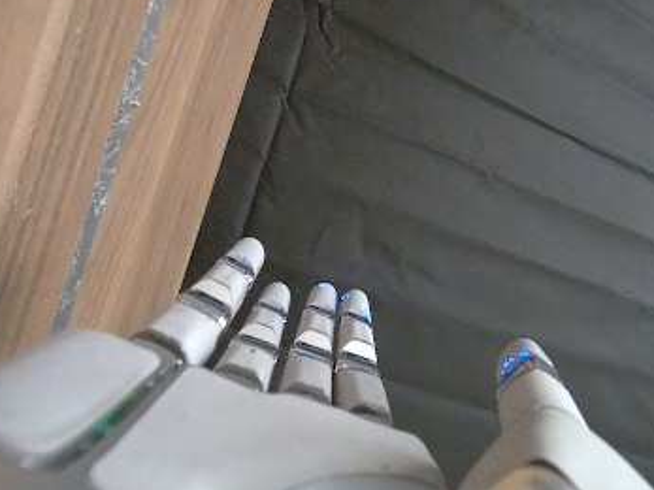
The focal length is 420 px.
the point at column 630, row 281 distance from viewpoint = 22.5 inches
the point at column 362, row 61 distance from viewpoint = 22.2 inches
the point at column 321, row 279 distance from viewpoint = 21.7 inches
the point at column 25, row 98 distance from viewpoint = 8.2 inches
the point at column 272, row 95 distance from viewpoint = 22.0 inches
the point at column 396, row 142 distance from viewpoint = 22.2 inches
